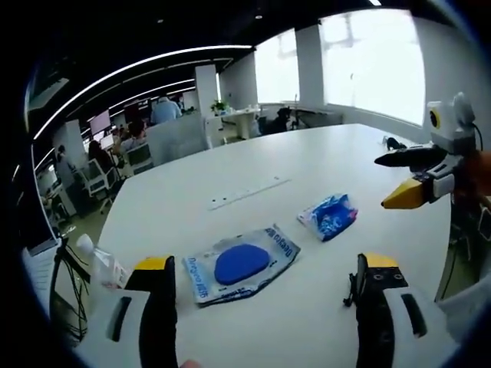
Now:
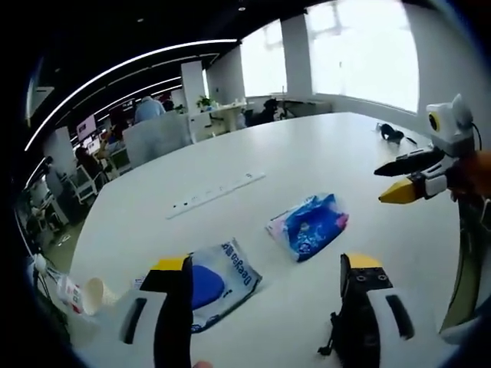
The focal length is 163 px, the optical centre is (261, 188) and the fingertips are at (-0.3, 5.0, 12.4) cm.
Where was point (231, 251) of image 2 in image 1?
[273, 233]
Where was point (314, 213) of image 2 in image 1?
[333, 208]
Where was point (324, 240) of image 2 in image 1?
[341, 227]
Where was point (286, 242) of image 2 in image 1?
[315, 226]
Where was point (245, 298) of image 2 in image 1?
[288, 265]
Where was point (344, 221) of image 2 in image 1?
[354, 215]
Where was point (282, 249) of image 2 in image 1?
[311, 232]
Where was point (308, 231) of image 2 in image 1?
[329, 220]
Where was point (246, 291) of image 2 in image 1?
[288, 261]
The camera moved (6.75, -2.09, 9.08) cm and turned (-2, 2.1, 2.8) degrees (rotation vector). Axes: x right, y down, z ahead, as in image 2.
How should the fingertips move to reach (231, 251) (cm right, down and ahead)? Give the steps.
Match in image 1: (273, 233)
Lens distortion: too large to triangulate
Depth ≈ 24.8 cm
Right of the camera ≈ -4.8 cm
Down from the camera ≈ 10.3 cm
Offset = (right, down, depth) − fingertips = (-4.8, 10.3, 24.8) − (-0.3, 5.0, 12.4) = (-4.5, 5.3, 12.4) cm
Between the fingers? no
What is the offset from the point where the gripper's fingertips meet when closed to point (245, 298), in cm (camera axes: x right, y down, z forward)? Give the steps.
Match in image 1: (288, 265)
Lens distortion: too large to triangulate
Depth ≈ 19.3 cm
Right of the camera ≈ -2.2 cm
Down from the camera ≈ 15.6 cm
Offset = (right, down, depth) − fingertips = (-2.2, 15.6, 19.3) − (-0.3, 5.0, 12.4) = (-1.9, 10.6, 6.9) cm
Between the fingers? no
